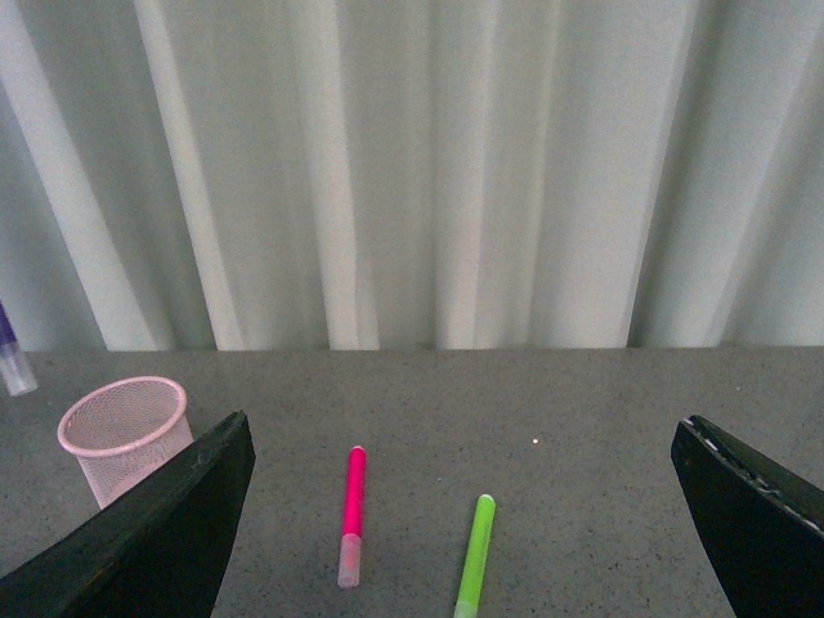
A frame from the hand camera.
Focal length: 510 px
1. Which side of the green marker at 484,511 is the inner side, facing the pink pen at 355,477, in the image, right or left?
left
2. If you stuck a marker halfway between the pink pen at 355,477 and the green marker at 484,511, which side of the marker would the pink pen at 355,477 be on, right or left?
left
